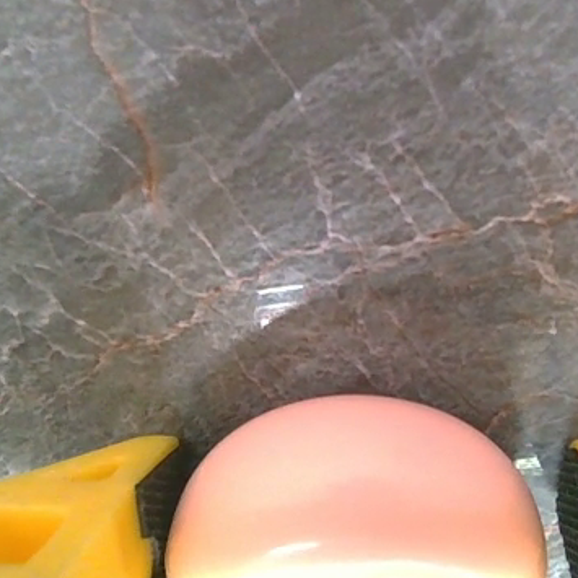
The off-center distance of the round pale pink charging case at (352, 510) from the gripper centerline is 0.003 m left.
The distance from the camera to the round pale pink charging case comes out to 0.070 m.
